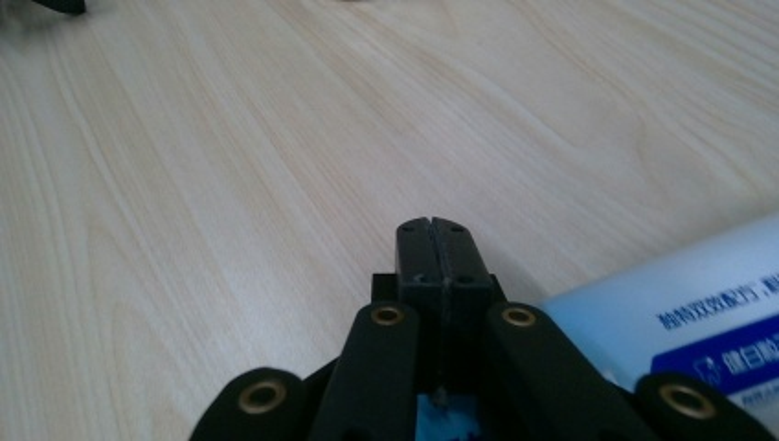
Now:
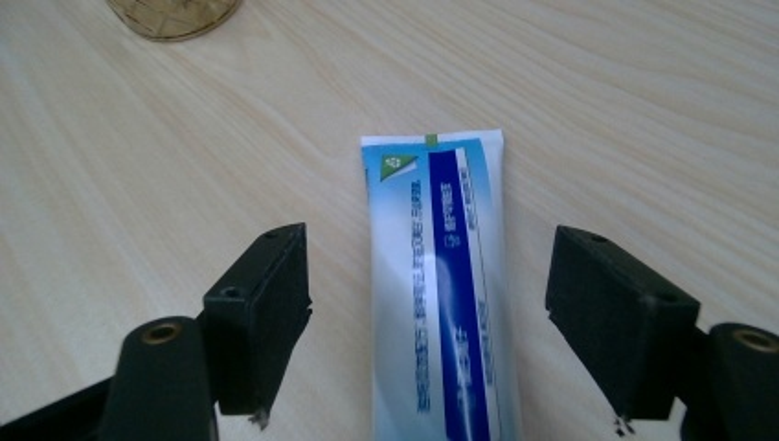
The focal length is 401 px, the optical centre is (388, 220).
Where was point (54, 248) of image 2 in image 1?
[244, 232]
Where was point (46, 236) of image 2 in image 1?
[235, 216]
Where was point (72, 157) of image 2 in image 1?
[256, 127]
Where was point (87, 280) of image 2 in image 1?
[283, 273]
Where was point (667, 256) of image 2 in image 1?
out of view
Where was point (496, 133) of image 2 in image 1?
out of view
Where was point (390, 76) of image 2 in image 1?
[648, 46]
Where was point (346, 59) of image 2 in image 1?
[582, 24]
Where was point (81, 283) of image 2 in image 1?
[278, 277]
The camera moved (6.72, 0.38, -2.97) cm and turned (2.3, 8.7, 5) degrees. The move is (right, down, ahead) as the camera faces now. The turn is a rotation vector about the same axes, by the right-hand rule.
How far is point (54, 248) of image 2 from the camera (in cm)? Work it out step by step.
Same point in image 1: (244, 232)
Lens distortion: small
With the camera's turn undone = (244, 232) rotated by (-2.3, -8.7, -5) degrees = (173, 266)
Shift in x = 173 − 54 = 119 px
Pixels from centre = 173 − 388 = -215 px
Depth = (focal length × move right − pixels from centre × move ahead) / shift = (401 × 6.72 − (-215) × (-2.97)) / 119 = (2694.72 − 638.55) / 119 = 2056.17 / 119 = 17.3 cm
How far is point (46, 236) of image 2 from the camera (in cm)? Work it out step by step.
Same point in image 1: (235, 216)
Lens distortion: small
With the camera's turn undone = (235, 216) rotated by (-2.3, -8.7, -5) degrees = (161, 250)
Shift in x = 161 − 46 = 115 px
Pixels from centre = 161 − 388 = -227 px
Depth = (focal length × move right − pixels from centre × move ahead) / shift = (401 × 6.72 − (-227) × (-2.97)) / 115 = (2694.72 − 674.19) / 115 = 2020.53 / 115 = 17.6 cm
